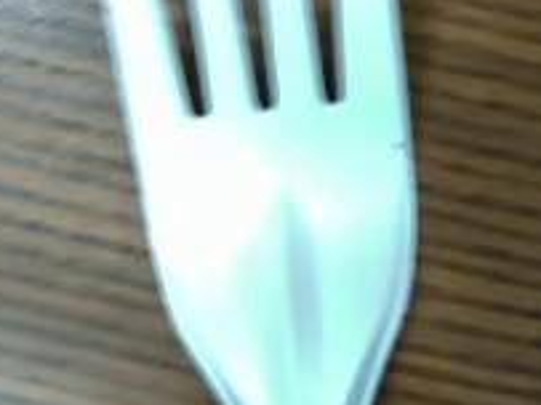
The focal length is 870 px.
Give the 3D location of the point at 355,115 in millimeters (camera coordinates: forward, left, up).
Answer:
(85, -9, 8)

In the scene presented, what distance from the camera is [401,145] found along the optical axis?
86 mm

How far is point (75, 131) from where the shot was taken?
0.090m

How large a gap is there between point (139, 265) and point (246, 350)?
0.57 inches

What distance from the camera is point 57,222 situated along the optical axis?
0.300 ft

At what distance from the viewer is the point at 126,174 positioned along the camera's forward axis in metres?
0.090

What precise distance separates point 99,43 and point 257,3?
0.016 metres

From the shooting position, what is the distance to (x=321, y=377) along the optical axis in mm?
89

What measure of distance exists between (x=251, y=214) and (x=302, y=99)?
0.041 feet

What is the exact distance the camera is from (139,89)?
0.086 metres

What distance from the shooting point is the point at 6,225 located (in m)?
0.092

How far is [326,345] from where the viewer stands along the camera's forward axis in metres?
0.088

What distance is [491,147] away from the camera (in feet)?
0.286

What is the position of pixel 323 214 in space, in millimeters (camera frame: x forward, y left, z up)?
(86, -5, -1)

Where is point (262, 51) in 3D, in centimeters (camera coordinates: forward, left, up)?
(8.7, 0.1, 1.5)
